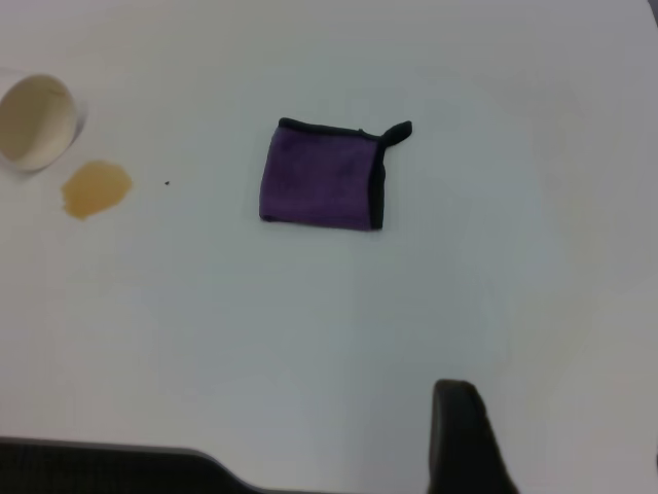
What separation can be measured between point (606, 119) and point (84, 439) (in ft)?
1.86

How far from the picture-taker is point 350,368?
19.67 inches

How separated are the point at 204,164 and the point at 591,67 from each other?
0.43 metres

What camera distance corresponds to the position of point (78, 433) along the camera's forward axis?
1.547 ft

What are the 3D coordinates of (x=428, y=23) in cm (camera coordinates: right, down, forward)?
(12.0, -26.2, 72.0)

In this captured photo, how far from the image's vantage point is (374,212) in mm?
574

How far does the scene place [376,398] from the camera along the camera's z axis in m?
0.49

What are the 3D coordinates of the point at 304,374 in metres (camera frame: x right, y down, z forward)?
(-0.015, 0.097, 0.497)

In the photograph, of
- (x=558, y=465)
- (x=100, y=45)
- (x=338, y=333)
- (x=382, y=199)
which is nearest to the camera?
(x=558, y=465)

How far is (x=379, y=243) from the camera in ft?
1.85

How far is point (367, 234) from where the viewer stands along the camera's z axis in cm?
56.8

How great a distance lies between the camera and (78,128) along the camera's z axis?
2.077 feet

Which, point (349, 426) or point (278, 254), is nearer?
point (349, 426)

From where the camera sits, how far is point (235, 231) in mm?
569

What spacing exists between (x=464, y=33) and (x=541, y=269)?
0.31 meters

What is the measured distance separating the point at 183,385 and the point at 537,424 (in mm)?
273

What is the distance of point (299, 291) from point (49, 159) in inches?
11.19

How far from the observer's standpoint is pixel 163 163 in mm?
610

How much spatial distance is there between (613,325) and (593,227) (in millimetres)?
98

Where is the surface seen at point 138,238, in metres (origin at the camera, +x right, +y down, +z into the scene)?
(-0.166, -0.013, 0.564)

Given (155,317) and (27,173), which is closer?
(155,317)

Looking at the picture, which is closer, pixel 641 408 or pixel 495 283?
pixel 641 408

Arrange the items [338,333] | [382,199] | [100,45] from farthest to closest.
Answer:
1. [100,45]
2. [382,199]
3. [338,333]
